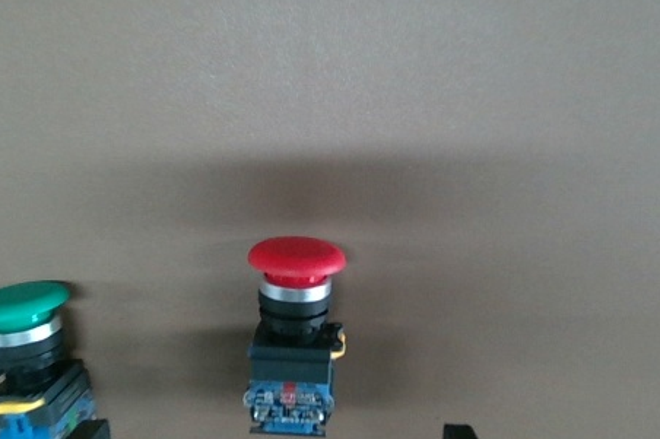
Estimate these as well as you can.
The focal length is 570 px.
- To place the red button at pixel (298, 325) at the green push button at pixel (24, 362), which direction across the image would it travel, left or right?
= left
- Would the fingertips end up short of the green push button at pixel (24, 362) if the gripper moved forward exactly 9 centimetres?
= No
